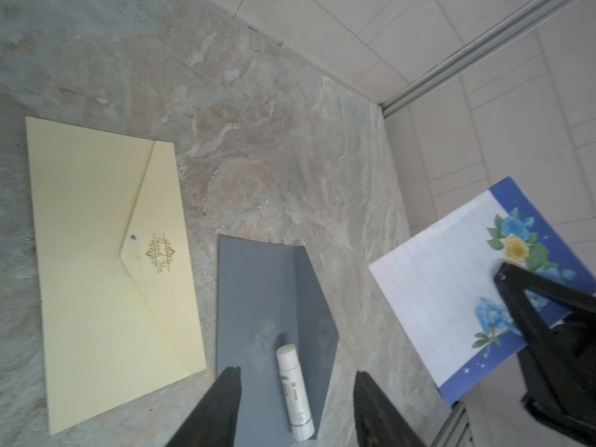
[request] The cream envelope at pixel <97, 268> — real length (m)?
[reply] 0.221
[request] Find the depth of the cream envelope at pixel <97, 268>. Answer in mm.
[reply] 208
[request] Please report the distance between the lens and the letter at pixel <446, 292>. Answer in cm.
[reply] 16.3
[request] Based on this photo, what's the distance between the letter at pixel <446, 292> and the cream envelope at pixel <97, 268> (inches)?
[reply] 10.4
